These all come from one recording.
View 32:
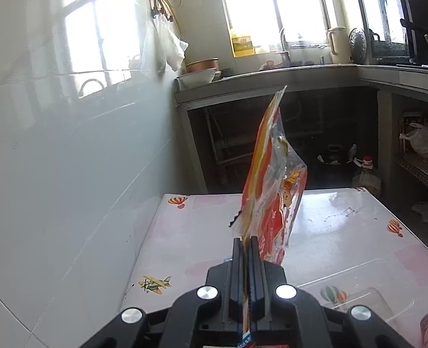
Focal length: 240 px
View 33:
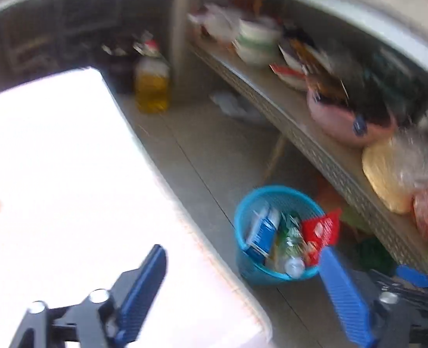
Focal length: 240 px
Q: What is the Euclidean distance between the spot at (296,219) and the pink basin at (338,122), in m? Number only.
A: 0.273
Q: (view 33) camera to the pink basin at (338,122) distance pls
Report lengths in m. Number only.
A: 0.490
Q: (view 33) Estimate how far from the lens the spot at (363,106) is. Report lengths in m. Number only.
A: 0.460
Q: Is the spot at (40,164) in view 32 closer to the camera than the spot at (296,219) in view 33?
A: Yep
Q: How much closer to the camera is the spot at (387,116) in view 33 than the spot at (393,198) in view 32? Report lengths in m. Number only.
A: 0.481
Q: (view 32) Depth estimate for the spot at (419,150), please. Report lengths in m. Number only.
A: 0.775
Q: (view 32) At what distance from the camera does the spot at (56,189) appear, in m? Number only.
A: 0.331
